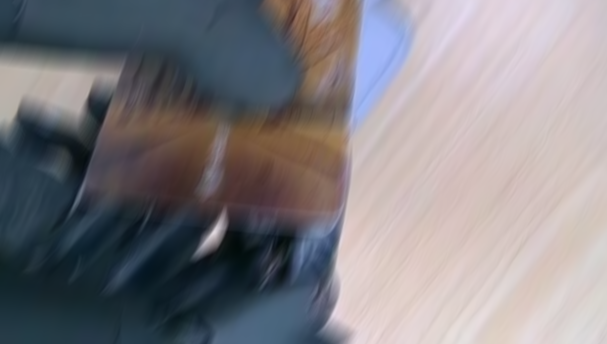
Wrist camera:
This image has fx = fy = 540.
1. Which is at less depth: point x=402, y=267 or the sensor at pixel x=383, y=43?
The sensor at pixel x=383, y=43.
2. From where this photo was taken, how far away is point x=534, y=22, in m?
About 0.268 m.
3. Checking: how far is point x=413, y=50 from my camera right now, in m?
About 0.264 m.
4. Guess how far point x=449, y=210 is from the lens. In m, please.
About 0.288 m.
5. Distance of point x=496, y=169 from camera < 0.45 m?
Yes.
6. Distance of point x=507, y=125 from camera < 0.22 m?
No.
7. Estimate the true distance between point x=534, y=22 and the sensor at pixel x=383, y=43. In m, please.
About 0.089 m.
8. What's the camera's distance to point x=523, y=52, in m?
About 0.271 m.
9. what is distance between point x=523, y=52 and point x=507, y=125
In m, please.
About 0.037 m.
